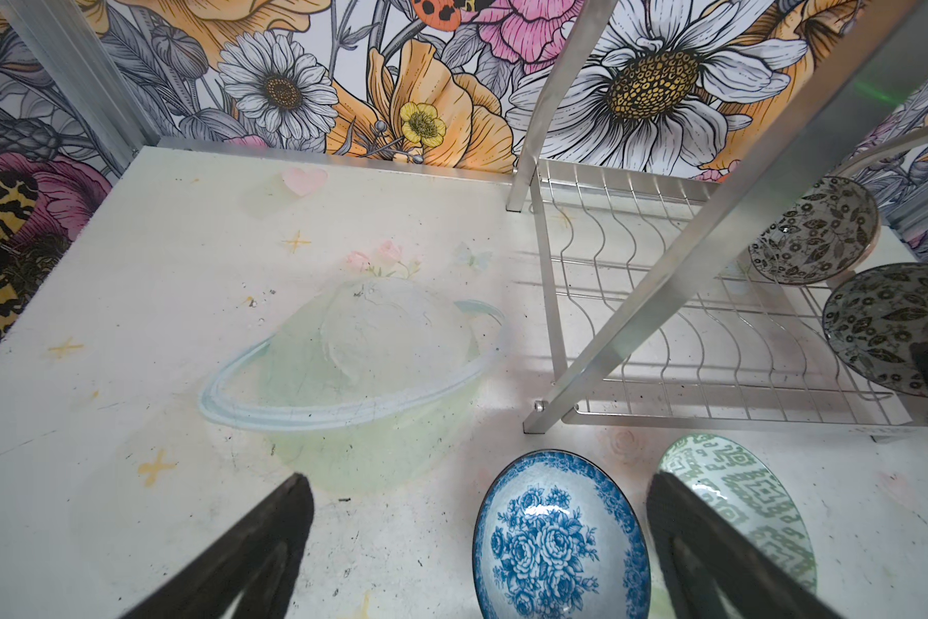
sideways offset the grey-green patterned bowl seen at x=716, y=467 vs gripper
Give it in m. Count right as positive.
0.202
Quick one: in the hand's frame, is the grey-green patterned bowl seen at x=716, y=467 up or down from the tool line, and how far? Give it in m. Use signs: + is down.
0.165
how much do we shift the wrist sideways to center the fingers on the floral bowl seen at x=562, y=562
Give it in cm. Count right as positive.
6.2
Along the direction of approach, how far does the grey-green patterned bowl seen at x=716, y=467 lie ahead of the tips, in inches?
5.5
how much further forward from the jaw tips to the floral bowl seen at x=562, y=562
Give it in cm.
8.9
